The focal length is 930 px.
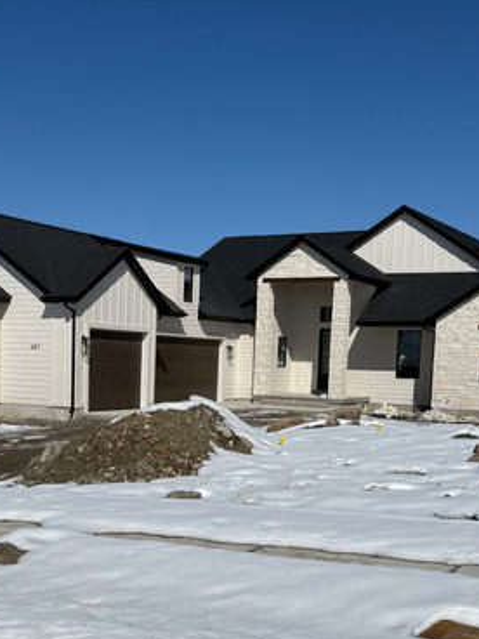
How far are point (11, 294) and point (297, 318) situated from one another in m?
11.6

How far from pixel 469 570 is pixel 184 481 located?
5197 mm

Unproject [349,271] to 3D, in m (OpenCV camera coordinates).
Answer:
(3.46, -1.46, 30.01)

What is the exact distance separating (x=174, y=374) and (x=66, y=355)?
5486 millimetres

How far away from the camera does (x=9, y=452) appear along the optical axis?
1642 centimetres

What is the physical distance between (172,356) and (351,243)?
27.6 ft

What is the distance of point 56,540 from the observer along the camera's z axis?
7810 mm

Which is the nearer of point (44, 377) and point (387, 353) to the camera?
point (44, 377)

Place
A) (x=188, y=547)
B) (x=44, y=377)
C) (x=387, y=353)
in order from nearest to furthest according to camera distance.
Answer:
1. (x=188, y=547)
2. (x=44, y=377)
3. (x=387, y=353)

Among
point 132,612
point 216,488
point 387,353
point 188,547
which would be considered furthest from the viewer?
point 387,353

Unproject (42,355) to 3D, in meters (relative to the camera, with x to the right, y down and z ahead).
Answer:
(-5.33, 0.96, 25.08)

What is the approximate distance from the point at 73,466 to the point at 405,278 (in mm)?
22125

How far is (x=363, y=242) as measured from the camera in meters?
33.5

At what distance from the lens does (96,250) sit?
1084 inches

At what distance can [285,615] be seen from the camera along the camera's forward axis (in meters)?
5.63

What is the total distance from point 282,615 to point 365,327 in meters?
25.5

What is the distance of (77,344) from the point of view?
2470cm

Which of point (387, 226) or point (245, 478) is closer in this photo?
point (245, 478)

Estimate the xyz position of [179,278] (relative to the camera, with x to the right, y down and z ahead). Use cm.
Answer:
(-194, -129, 3040)

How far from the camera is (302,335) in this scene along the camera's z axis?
110 feet

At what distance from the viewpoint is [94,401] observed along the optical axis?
83.6 feet

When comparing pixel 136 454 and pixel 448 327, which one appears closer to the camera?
pixel 136 454

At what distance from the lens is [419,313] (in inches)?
1160
